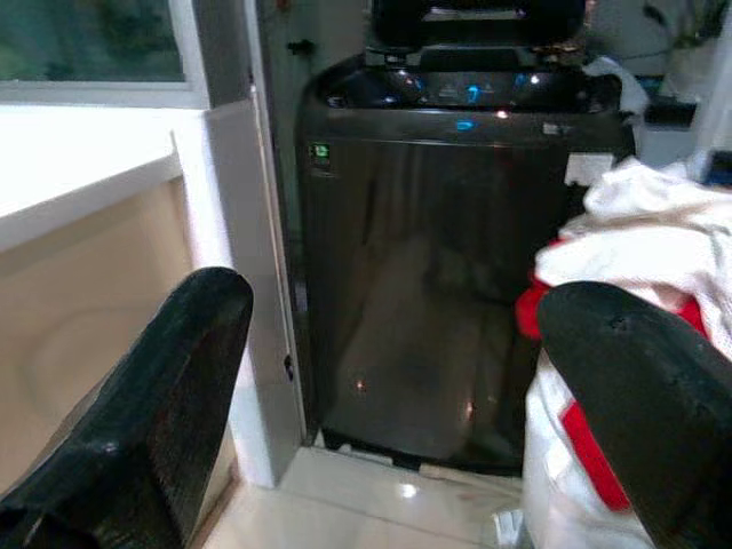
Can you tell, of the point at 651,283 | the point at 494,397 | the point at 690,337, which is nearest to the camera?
the point at 690,337

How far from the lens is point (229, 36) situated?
2.082 ft

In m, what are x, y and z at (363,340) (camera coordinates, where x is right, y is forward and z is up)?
(-0.005, 0.907, -0.139)

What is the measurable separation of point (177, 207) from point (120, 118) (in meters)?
0.154

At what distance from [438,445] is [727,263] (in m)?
0.782

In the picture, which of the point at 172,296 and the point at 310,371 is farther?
the point at 310,371

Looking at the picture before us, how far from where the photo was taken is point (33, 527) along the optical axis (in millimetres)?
63

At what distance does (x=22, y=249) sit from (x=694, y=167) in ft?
2.091

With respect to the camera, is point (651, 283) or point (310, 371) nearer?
point (651, 283)

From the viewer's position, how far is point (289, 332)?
0.905 meters

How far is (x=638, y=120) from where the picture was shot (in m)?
0.624

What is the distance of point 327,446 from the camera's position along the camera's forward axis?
42.17 inches

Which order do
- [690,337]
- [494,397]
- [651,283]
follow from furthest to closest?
[494,397]
[651,283]
[690,337]

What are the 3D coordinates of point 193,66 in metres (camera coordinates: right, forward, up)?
(-0.231, 0.623, 0.272)

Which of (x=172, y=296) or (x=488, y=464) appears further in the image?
(x=488, y=464)

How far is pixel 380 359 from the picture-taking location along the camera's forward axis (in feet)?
3.001

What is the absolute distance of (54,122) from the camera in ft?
2.381

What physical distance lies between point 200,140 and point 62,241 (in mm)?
227

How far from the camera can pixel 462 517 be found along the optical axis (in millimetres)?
922

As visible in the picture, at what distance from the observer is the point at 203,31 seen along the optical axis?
23.41 inches

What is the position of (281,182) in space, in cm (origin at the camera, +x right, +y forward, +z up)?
(-14.4, 80.0, 14.9)

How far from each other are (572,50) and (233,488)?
106.6cm

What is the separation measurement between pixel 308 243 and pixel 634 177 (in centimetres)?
57.5
